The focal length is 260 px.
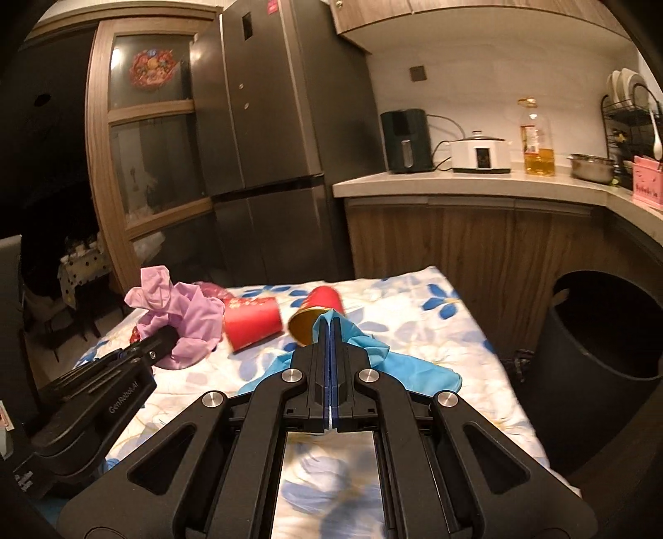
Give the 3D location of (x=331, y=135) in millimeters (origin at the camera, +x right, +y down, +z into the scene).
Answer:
(12, -491, 883)

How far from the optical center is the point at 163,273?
16.7 centimetres

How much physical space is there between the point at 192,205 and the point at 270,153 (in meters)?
0.61

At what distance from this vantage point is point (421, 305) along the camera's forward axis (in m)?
0.39

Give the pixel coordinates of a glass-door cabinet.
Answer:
[145,137]

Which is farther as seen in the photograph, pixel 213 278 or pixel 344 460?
pixel 213 278

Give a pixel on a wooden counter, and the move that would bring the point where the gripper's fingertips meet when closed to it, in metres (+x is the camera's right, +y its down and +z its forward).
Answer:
[477,183], offset (0.441, -0.277, 0.501)

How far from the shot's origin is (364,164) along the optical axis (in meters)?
1.10

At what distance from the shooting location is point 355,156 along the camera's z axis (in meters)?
1.04

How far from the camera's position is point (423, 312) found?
0.37m

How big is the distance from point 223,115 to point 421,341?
3.732 ft

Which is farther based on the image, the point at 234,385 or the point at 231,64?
the point at 231,64

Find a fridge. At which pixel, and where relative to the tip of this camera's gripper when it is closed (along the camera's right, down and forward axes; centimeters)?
(265, 145), offset (-23.7, -48.0, 72.7)

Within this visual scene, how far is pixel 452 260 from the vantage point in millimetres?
781

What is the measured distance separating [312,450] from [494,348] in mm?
920

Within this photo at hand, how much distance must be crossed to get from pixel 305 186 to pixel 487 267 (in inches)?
26.77

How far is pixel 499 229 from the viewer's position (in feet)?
2.13

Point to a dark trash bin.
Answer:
(601,357)

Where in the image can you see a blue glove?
(406, 369)

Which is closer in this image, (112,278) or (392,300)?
(392,300)

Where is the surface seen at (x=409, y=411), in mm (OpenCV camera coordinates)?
(24, 44, 63)

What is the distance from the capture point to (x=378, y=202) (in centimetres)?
85.8
